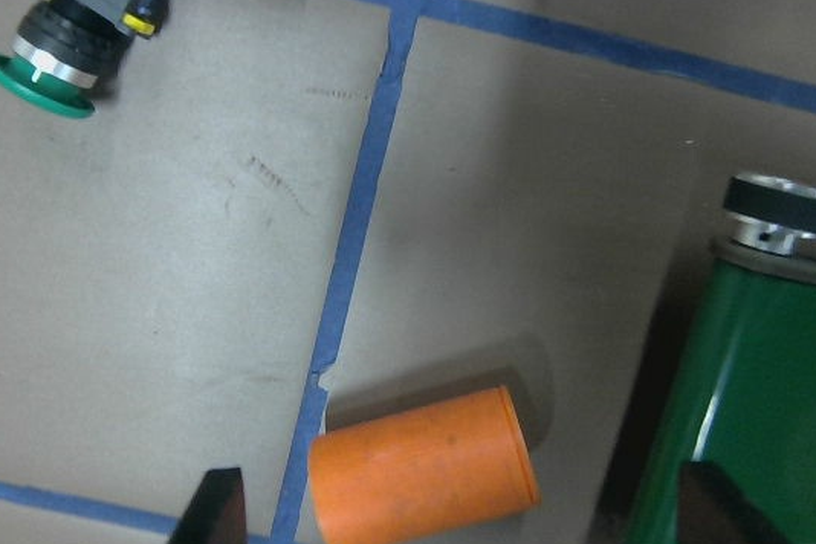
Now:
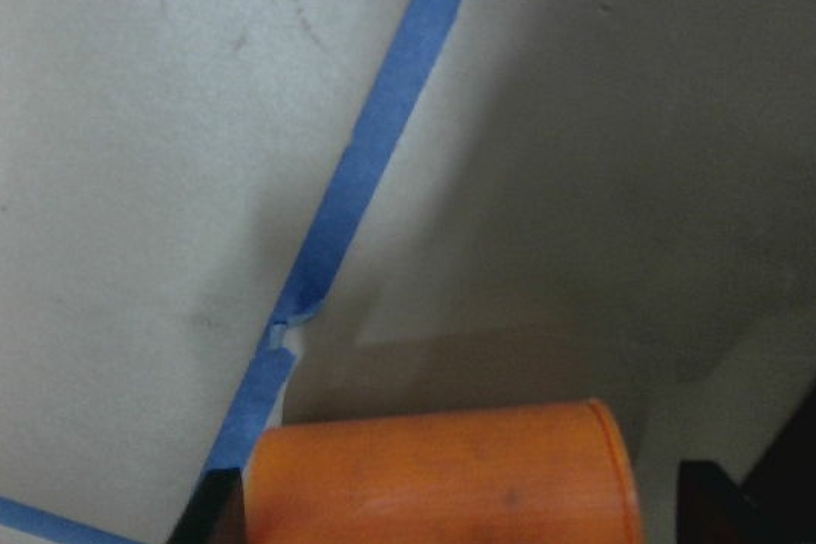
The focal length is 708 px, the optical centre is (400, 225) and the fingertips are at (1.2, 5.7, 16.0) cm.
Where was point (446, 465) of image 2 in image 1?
[415, 430]
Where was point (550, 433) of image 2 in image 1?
[471, 403]
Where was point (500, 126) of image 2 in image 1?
[413, 238]
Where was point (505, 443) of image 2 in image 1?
[446, 413]
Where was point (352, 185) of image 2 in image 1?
[340, 286]
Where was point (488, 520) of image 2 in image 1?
[440, 454]
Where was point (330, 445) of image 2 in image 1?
[351, 434]
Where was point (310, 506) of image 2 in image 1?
[343, 466]
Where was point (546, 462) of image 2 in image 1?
[469, 418]
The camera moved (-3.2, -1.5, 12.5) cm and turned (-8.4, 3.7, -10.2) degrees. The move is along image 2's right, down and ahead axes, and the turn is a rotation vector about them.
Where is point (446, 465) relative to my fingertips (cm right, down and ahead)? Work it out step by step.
Match in image 1: (415, 430)
Lens distortion: small
Corrected for the turn = (415, 430) rotated by (8.4, -3.7, 10.2) degrees = (343, 318)
Disparity in y = 318 - 465 = -147 px
Pixels from centre = 318 - 225 = 93 px
Depth = (focal length × move down - pixels from centre × move ahead) / disparity = (708 × (-1.5) - 93 × 12.5) / (-147) = (-1062 - 1162.5) / (-147) = -2224.5 / (-147) = 15.1 cm
Right of the camera = (x - centre x) × depth / focal length = (446 - 400) × 15.1 / 708 = 1.0 cm
Down from the camera = (y - centre y) × depth / focal length = (465 - 225) × 15.1 / 708 = 5.1 cm
Offset = (right, down, depth) - fingertips = (1.0, 5.1, 15.1) - (1.2, 5.7, 16.0) = (-0.2, -0.6, -0.9) cm
Would the fingertips close on that exact spot? yes
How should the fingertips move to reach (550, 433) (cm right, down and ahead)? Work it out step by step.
Match in image 1: (471, 403)
Lens distortion: small
Corrected for the turn = (471, 403) rotated by (8.4, -3.7, 10.2) degrees = (401, 301)
Disparity in x = 401 - 550 = -149 px
Pixels from centre = 401 - 400 = 1 px
Depth = (focal length × move right - pixels from centre × move ahead) / disparity = (708 × (-3.2) - 1 × 12.5) / (-149) = (-2265.6 - 12.5) / (-149) = -2278.1 / (-149) = 15.3 cm
Right of the camera = (x - centre x) × depth / focal length = (550 - 400) × 15.3 / 708 = 3.2 cm
Down from the camera = (y - centre y) × depth / focal length = (433 - 225) × 15.3 / 708 = 4.5 cm
Offset = (right, down, depth) - fingertips = (3.2, 4.5, 15.3) - (1.2, 5.7, 16.0) = (2.0, -1.2, -0.7) cm
Would the fingertips close on that exact spot? maybe
